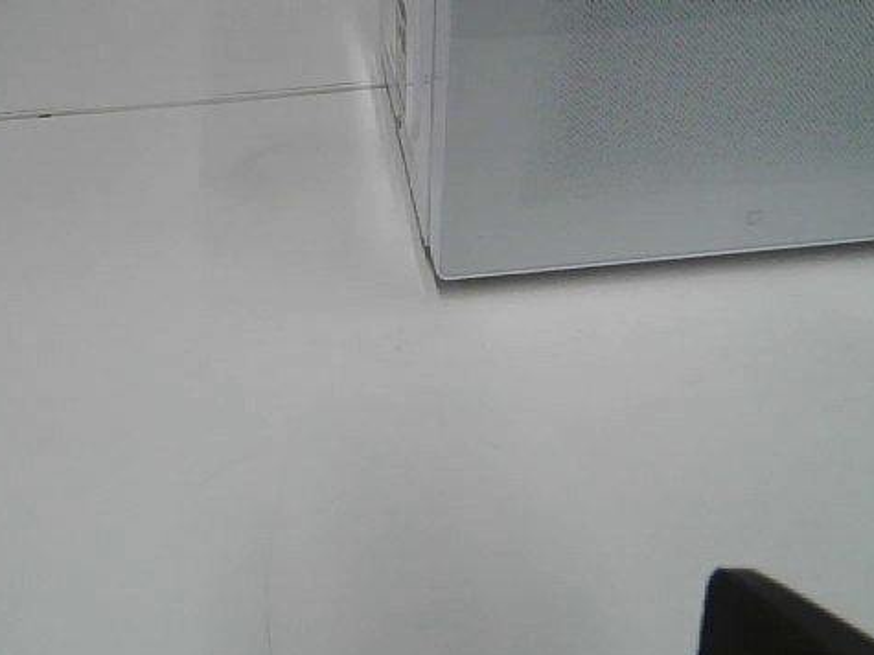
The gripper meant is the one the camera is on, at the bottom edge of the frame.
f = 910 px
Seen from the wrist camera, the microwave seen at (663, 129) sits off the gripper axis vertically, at 4 cm up.
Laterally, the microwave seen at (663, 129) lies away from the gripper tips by 18 cm to the right.
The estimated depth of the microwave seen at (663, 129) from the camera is 47 cm.
